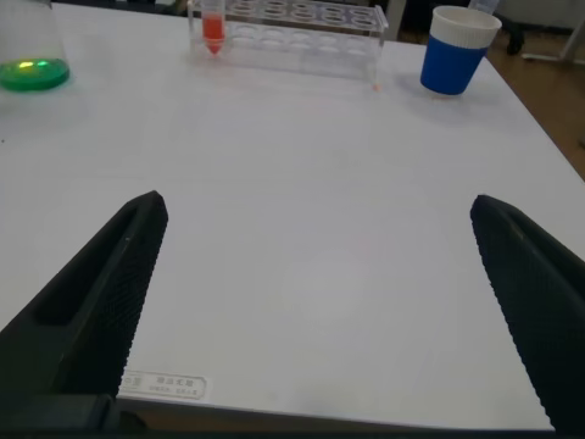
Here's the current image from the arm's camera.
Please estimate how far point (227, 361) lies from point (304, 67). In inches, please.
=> 16.2
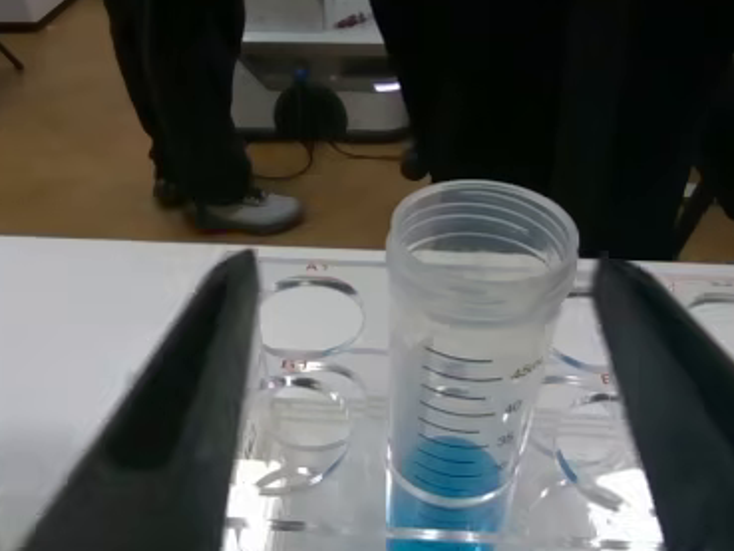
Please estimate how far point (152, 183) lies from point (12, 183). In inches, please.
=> 14.5
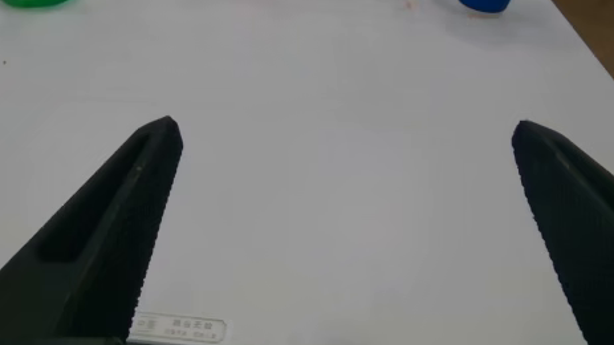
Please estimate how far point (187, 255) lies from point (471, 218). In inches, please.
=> 7.1
